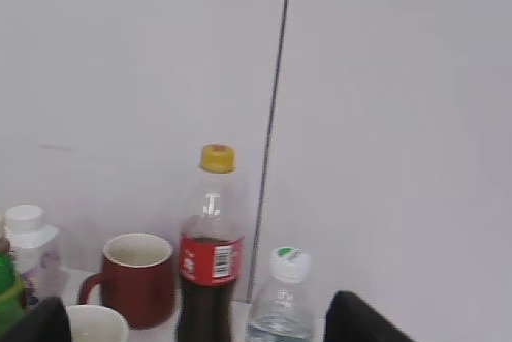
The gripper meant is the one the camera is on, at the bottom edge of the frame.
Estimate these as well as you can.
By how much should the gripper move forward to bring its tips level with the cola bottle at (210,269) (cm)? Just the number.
27.4
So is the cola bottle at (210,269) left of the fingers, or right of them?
right
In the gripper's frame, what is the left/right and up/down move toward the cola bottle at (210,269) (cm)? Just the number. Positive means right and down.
[1.2, 13.4]
